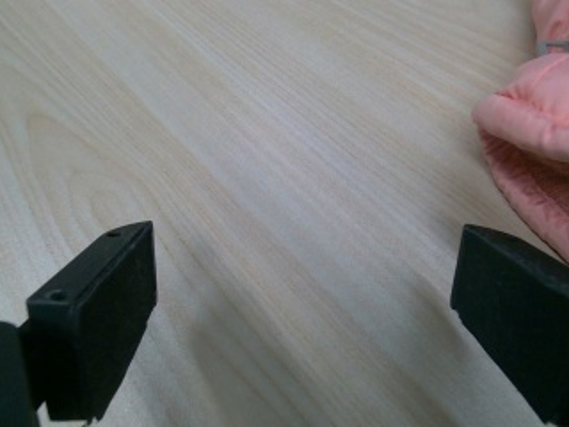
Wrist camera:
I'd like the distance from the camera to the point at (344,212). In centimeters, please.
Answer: It's roughly 12.6 cm from the lens.
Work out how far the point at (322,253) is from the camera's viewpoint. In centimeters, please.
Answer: Its depth is about 12.1 cm.
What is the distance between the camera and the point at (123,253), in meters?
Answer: It's about 0.074 m away.
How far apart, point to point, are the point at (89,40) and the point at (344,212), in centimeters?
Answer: Somewhere around 13.7 cm.
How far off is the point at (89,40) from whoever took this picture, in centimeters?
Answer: Roughly 16.7 cm from the viewpoint.
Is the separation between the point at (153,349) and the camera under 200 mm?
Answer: Yes
